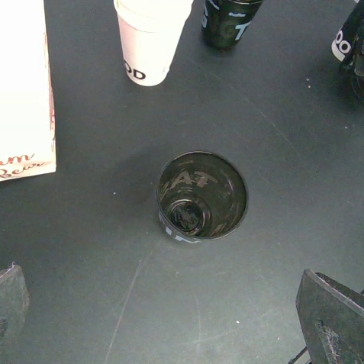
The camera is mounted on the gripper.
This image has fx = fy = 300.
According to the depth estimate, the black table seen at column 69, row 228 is 13in from the camera.
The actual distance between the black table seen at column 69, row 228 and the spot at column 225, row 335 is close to 8in.
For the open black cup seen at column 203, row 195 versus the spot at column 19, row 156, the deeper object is the open black cup seen at column 203, row 195.
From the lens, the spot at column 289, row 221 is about 15in away.
